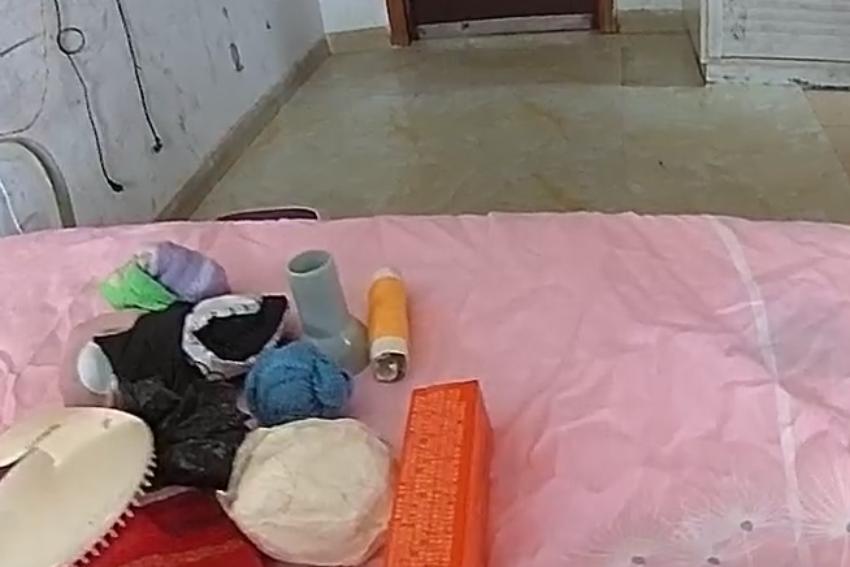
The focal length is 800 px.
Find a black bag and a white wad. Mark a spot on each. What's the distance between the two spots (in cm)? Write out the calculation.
Black bag: pixel (187, 418), depth ≈ 25.7 cm
White wad: pixel (317, 492), depth ≈ 23.0 cm
Difference in the image plane ≈ 5.8 cm
Depth difference = 25.7 - 23.0 = 2.7 cm
Total distance = √(difference in the image plane² + depth difference²) = √(5.8² + 2.7²) = 6.4 cm
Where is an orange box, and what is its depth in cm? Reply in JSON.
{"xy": [441, 518], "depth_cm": 22.4}
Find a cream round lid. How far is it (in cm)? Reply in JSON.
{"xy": [57, 515], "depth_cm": 20.7}
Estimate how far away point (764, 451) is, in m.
0.256
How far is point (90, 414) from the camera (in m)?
0.226
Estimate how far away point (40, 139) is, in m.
1.417
